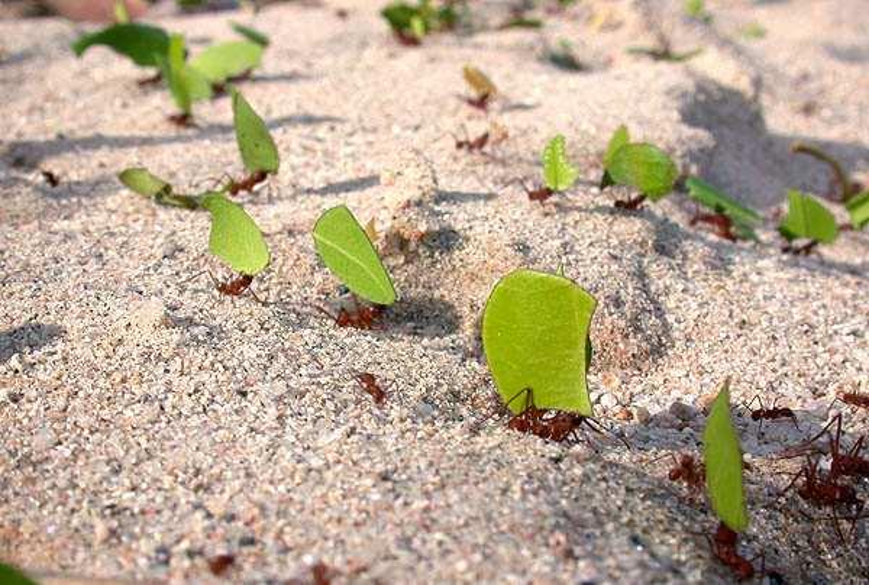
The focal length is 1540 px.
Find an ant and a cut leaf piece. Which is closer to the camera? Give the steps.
Ant: at (355, 316), depth ~ 20.8 cm
Cut leaf piece: at (724, 464), depth ~ 16.8 cm
Comparison: 16.8 < 20.8
Answer: cut leaf piece
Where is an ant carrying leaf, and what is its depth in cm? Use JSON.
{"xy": [807, 223], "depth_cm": 24.9}
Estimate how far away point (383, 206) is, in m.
0.233
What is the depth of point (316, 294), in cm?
21.5
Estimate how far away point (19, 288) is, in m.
0.208
